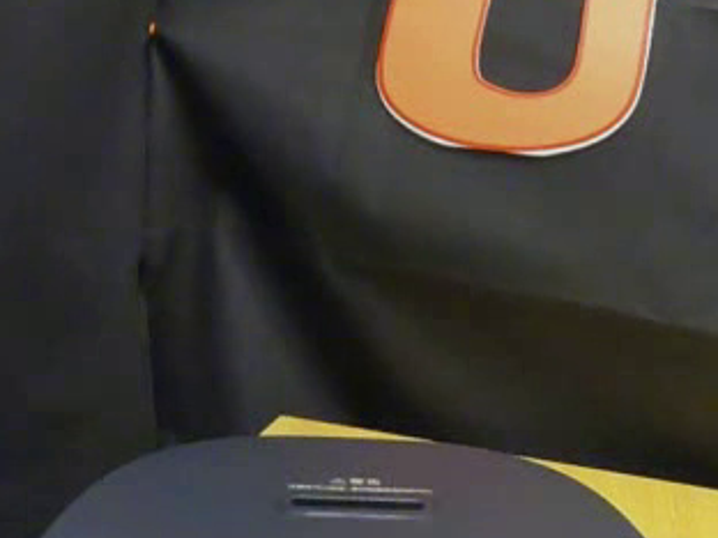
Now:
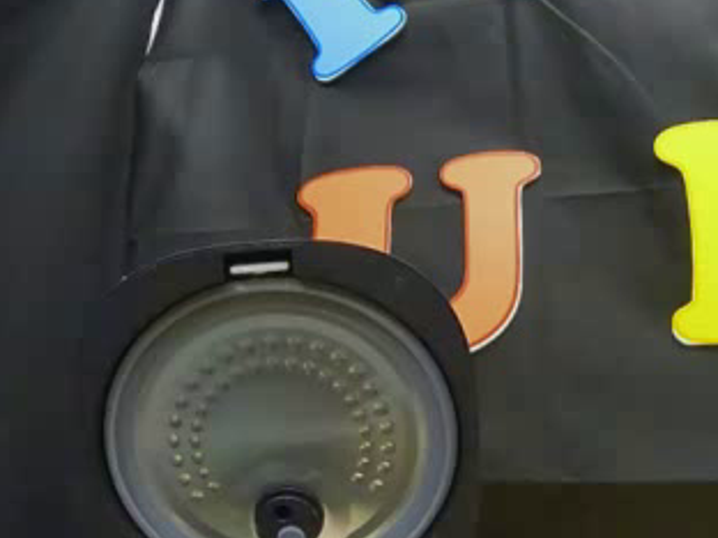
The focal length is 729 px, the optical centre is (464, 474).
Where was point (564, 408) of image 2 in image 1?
[664, 235]
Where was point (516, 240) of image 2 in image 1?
[643, 40]
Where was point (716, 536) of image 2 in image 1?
out of view
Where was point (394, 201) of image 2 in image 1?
out of view
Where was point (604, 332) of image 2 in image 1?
out of view
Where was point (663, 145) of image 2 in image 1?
out of view
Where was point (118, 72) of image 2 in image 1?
out of view
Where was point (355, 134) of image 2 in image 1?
out of view
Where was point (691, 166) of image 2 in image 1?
out of view
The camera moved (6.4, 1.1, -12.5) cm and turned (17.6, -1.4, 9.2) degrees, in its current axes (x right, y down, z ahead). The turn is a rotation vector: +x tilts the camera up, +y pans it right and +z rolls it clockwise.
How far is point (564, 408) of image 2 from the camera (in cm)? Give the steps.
Same point in image 1: (664, 235)
Lens distortion: too large to triangulate
Estimated depth ≈ 79.8 cm
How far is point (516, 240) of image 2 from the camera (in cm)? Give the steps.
Same point in image 1: (643, 40)
Lens distortion: too large to triangulate
Estimated depth ≈ 79.3 cm
